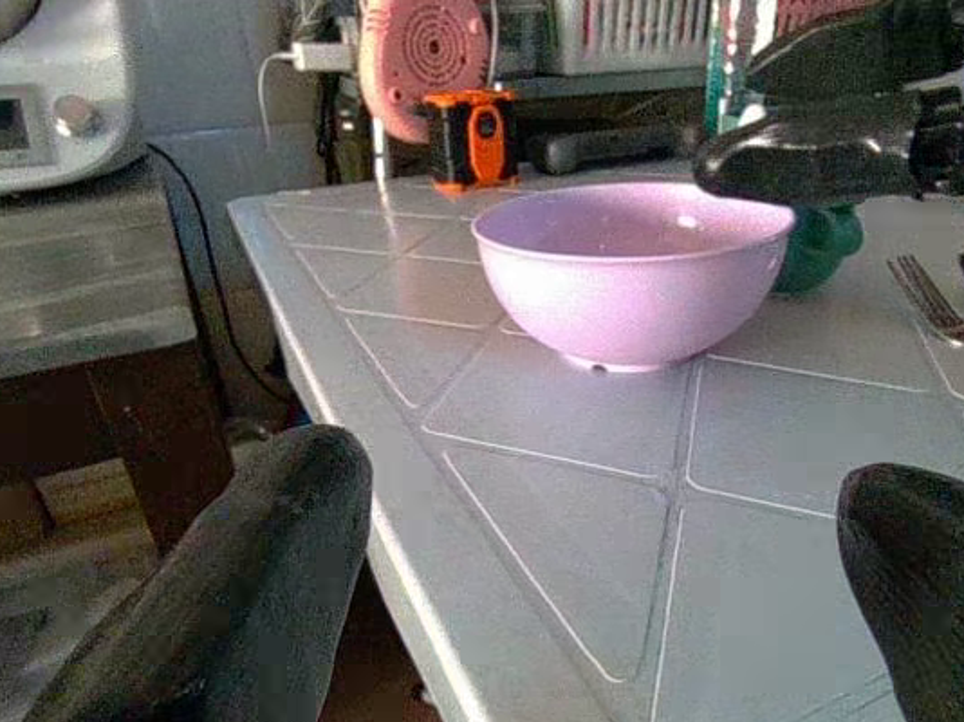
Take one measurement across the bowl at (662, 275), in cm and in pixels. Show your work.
Real size ≈ 11.8 cm
Edge pixels: (492, 284), (779, 269)
Size in pixels = √((779 - 492)² + (284 - 269)²) = 287 px
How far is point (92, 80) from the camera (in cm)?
68.5
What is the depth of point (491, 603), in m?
0.205
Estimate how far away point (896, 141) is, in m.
0.217
